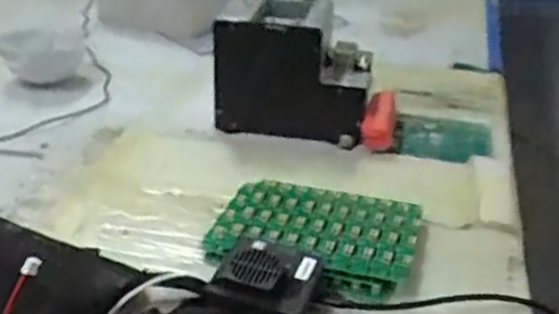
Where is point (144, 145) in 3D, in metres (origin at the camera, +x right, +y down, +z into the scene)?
(-0.157, -0.013, 0.782)

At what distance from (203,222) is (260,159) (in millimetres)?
178

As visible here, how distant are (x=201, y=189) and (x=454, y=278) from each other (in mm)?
285

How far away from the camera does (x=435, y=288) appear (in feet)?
1.825

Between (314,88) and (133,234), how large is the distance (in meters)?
0.281

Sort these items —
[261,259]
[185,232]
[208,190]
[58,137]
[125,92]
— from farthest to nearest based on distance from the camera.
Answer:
[125,92] → [58,137] → [208,190] → [185,232] → [261,259]

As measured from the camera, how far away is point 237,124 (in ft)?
2.723

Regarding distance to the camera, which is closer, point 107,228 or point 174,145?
point 107,228

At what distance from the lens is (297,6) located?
84.4 centimetres

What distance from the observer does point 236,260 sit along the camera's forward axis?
534 millimetres

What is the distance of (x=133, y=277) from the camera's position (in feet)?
1.816

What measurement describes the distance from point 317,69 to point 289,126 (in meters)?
0.082

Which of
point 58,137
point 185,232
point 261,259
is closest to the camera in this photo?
point 261,259

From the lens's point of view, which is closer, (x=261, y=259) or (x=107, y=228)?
(x=261, y=259)

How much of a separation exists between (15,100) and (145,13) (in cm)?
45.3

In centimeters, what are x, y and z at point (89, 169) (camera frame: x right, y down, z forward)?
(-20.9, 1.3, 74.0)

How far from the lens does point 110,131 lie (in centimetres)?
81.3

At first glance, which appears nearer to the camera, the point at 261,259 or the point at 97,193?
the point at 261,259

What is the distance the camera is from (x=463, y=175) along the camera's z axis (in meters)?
0.770

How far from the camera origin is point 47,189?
0.700 meters

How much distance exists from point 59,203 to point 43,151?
115 mm

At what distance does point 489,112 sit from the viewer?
0.978m

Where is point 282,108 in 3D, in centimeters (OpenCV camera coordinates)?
(0.4, -5.8, 80.5)
